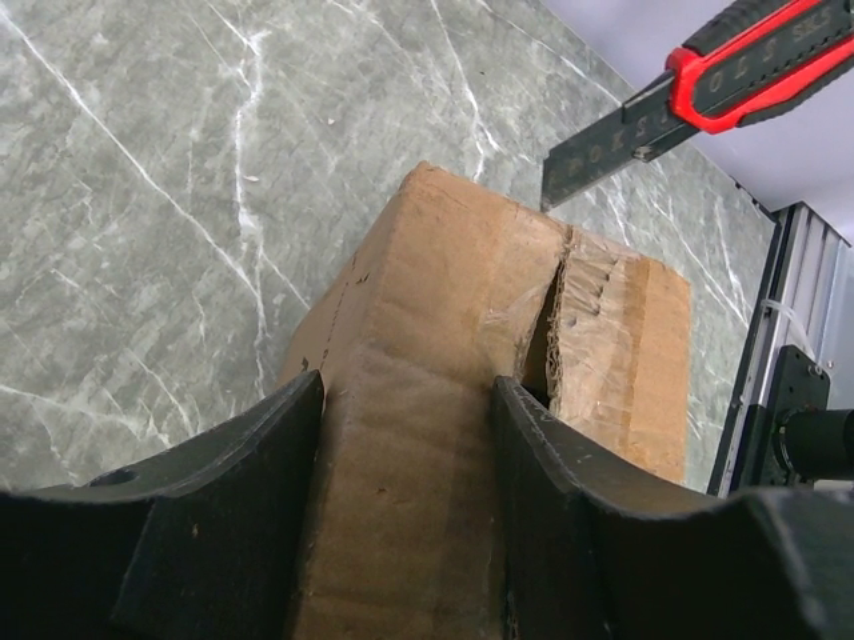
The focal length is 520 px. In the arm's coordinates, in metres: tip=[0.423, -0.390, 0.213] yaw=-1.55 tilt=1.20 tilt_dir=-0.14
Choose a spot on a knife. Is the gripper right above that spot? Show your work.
Knife: pixel (763, 56)
Going straight down, the gripper lands at: (404, 385)
Gap right in the image: about 0.073 m
Gap up in the image: about 0.084 m
Image right, in the arm's axes = (cos(yaw), sin(yaw)) = (cos(-1.55), sin(-1.55)) = (0.021, -1.000)
Image up, in the arm's axes = (-sin(yaw), cos(yaw)) = (1.000, 0.021)
Move = gap right * image right + gap up * image up = 0.073 * (0.021, -1.000) + 0.084 * (1.000, 0.021) = (0.086, -0.071) m
Target = tip + move = (0.423, -0.390) + (0.086, -0.071) = (0.509, -0.461) m
Length of the move = sqrt(0.086^2 + (-0.071)^2) = 0.112 m
Lined up (within 0.02 m)? 0.112 >= 0.02, so no
